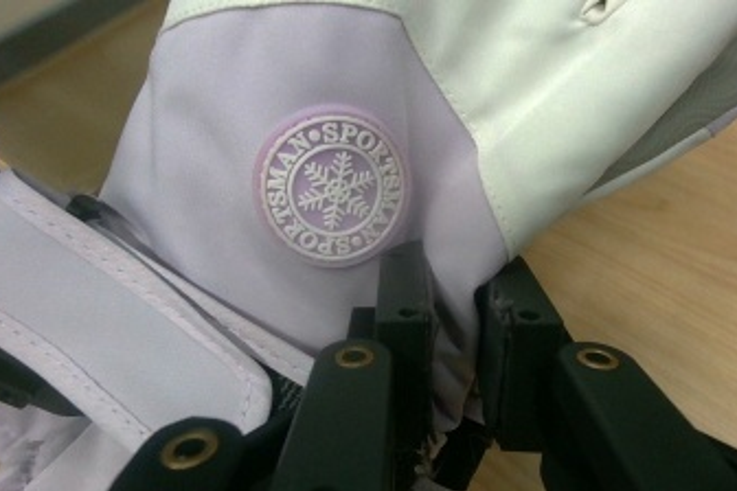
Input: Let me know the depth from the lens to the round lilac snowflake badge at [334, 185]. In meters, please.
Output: 0.086 meters.
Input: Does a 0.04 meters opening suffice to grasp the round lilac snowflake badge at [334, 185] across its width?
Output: Yes.
